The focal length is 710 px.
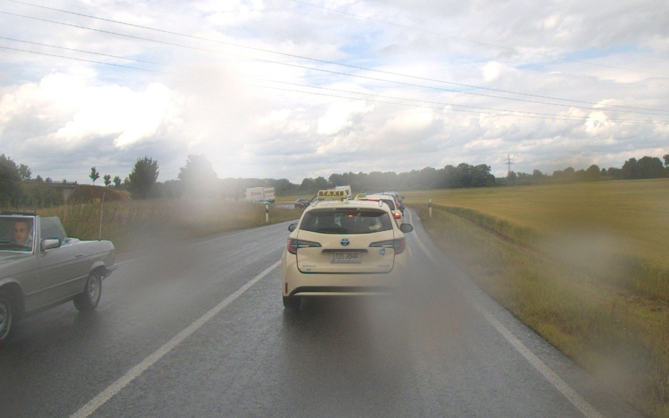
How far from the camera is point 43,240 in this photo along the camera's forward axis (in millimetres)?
8953

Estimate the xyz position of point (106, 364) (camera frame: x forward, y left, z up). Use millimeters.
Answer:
(6658, 2101, -1366)

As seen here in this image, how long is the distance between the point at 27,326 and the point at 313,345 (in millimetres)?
3046

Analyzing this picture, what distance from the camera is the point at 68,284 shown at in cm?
851

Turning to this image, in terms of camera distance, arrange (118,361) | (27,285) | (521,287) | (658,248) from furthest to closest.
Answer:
(658,248), (521,287), (27,285), (118,361)

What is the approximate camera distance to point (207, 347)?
7.28 meters

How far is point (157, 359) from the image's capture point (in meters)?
6.83

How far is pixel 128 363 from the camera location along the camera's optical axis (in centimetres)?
672

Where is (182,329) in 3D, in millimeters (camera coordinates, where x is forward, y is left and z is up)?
(8404, 1773, -1335)

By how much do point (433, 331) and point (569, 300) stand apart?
2.64 meters

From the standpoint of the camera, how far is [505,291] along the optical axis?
35.6 feet

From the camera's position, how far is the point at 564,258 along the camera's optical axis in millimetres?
22511

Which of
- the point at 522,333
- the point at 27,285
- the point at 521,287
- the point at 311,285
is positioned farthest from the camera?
the point at 521,287

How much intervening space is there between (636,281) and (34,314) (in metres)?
13.2

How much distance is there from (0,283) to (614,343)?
628 cm

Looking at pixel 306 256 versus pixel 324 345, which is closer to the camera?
pixel 324 345

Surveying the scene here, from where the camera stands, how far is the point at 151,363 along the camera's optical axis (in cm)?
668

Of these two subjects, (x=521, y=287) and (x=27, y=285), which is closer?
(x=27, y=285)

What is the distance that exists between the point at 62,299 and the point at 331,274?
10.4 feet

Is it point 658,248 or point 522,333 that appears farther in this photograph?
point 658,248

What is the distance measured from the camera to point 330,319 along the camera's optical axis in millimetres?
8982

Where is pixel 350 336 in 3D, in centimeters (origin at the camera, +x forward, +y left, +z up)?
(809, -18, -138)

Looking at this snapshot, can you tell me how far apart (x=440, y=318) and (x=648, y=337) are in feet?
8.09
